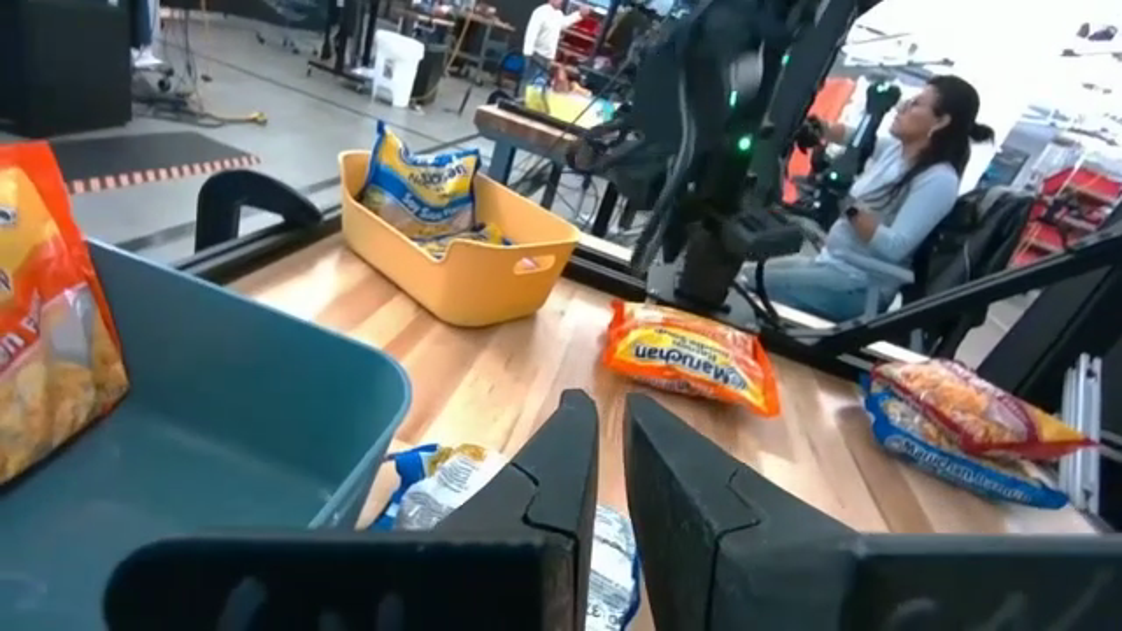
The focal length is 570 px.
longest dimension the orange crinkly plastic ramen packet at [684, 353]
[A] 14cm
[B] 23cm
[A] 14cm

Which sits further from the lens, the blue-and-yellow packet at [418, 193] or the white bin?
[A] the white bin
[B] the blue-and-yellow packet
[A] the white bin

